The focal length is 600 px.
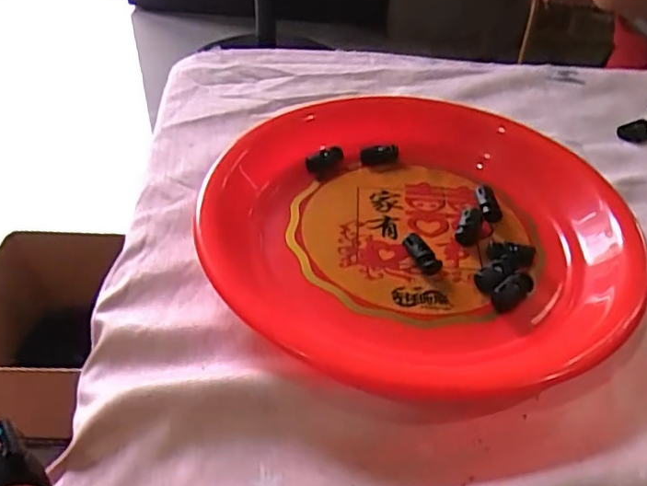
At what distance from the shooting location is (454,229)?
0.376m

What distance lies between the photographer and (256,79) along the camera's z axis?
1.689ft

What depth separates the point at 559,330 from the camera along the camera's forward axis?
1.030ft

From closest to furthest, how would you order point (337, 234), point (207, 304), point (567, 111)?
1. point (207, 304)
2. point (337, 234)
3. point (567, 111)

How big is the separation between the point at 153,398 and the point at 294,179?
18.6 cm

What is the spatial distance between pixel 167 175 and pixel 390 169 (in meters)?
0.154

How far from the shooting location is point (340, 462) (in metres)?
0.270

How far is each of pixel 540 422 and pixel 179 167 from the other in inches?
11.09

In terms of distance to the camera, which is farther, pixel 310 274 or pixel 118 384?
pixel 310 274

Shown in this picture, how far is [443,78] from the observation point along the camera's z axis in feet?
1.728

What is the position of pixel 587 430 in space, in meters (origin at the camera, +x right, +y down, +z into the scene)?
(0.128, 0.091, 0.287)

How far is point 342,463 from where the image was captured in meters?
0.270

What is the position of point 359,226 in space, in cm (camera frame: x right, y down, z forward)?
(2.3, -1.0, 37.4)

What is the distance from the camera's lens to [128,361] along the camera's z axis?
302mm

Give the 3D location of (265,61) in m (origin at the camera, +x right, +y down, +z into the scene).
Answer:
(-0.051, -0.161, 0.530)

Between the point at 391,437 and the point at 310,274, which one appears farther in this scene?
the point at 310,274

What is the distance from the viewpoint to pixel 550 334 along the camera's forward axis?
314 mm

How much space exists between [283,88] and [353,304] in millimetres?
246

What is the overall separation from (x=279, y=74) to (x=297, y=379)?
0.314 meters

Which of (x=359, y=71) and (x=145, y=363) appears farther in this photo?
(x=359, y=71)

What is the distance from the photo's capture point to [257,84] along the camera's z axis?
1.670ft

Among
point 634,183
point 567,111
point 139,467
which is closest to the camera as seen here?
point 139,467

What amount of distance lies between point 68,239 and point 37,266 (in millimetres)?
68
